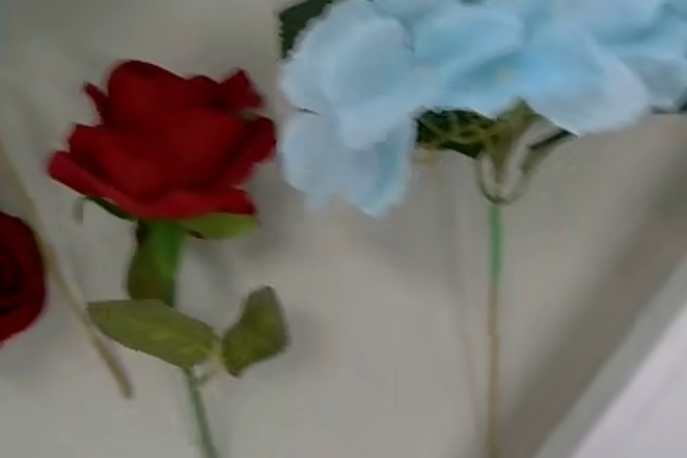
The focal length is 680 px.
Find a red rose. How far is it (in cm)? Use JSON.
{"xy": [149, 142], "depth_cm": 25.8}
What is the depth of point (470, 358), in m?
0.335
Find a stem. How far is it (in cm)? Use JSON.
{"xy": [204, 434], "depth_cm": 36.7}
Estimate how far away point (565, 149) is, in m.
0.301
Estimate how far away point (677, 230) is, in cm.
30.4
